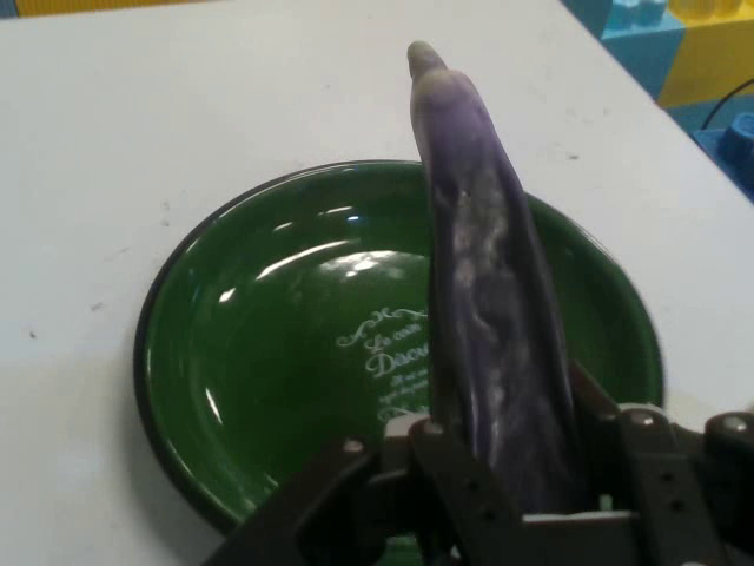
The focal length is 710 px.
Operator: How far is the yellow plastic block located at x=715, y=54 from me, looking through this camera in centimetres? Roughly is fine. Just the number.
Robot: 116
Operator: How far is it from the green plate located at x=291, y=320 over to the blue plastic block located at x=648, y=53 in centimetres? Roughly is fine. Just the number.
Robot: 96
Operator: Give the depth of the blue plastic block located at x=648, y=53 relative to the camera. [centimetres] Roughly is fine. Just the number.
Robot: 110
